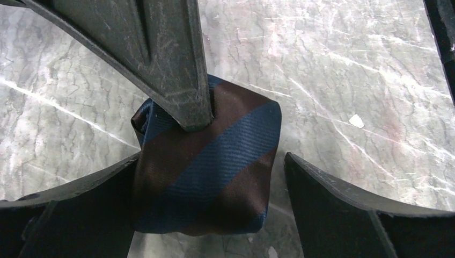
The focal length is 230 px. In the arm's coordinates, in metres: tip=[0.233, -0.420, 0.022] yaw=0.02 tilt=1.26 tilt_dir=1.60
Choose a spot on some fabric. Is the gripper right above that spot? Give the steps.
Fabric: pixel (201, 185)
Spot straight below the gripper: (217, 157)
Error right in the picture ≈ -0.003 m
Error up in the picture ≈ -0.024 m
Picture right, in the arm's axes = (cos(yaw), sin(yaw)) = (cos(0.02), sin(0.02)) = (1.000, 0.020)
Picture up, in the arm's axes = (-sin(yaw), cos(yaw)) = (-0.020, 1.000)
Move = error right * picture right + error up * picture up = -0.003 * (1.000, 0.020) + (-0.024) * (-0.020, 1.000) = (-0.003, -0.024) m
Target = tip + move = (0.233, -0.420) + (-0.003, -0.024) = (0.230, -0.444) m
Distance to move = sqrt((-0.003)^2 + (-0.024)^2) = 0.024 m
Lined up (within 0.02 m)? 0.024 >= 0.02, so no
